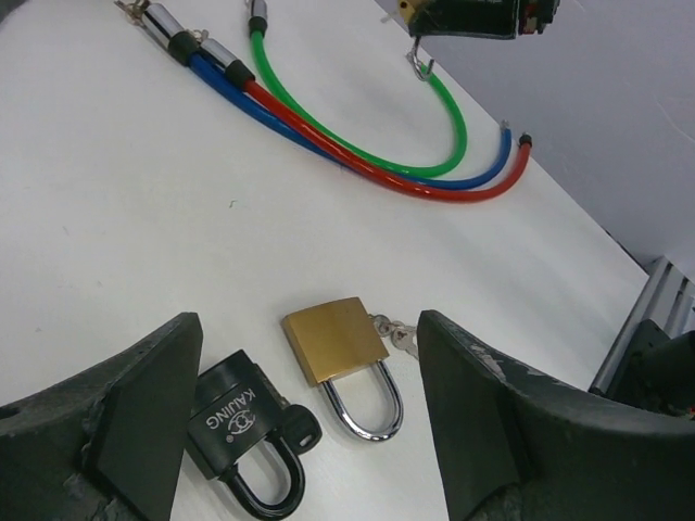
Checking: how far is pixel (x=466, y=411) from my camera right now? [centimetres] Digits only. 10.4
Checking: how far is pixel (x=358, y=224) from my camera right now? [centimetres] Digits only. 42.6
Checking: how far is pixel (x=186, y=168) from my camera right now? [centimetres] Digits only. 36.2
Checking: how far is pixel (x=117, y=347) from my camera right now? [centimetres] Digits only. 25.9
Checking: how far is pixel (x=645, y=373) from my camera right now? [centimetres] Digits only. 48.0
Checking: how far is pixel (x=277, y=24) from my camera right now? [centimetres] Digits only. 56.8
